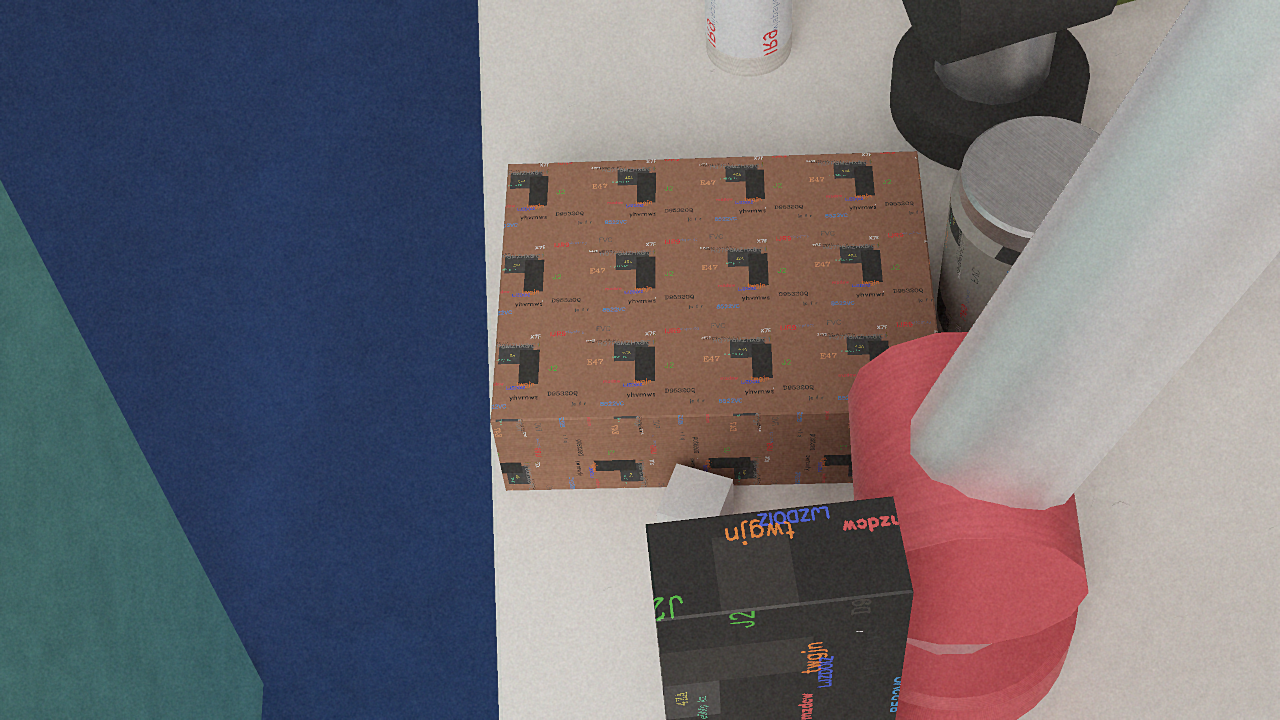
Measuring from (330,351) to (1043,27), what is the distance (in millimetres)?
1343

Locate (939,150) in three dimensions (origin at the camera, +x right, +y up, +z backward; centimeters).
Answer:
(16.2, 11.3, -96.2)

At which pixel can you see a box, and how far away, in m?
(700,314), 0.846 m

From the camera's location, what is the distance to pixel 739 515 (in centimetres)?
62.1

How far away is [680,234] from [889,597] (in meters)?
0.32

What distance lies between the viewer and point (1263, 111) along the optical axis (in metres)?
0.50

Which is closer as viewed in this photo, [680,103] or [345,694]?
[680,103]

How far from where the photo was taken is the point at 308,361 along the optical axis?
209.9 centimetres

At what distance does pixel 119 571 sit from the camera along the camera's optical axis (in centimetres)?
140.1

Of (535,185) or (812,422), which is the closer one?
(812,422)

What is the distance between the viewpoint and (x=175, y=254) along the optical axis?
86.90 inches

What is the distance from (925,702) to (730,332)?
19.5cm

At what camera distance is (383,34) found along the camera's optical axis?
241.5cm

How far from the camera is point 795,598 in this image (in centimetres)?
60.1

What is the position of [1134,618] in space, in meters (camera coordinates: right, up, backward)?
(0.225, -0.118, -0.809)

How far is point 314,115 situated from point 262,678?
0.81 meters

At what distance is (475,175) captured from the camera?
2.26m
